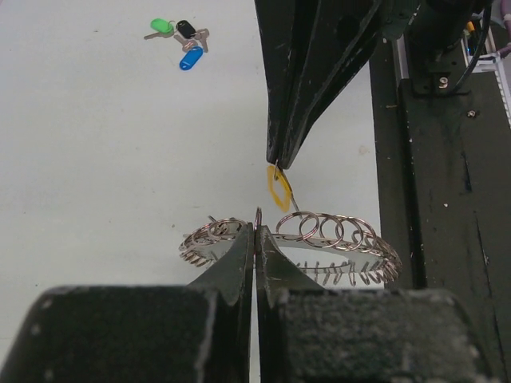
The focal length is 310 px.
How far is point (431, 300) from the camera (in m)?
0.034
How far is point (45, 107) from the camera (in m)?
0.498
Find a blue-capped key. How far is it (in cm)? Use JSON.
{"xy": [196, 52], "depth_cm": 49.7}
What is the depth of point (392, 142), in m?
0.404
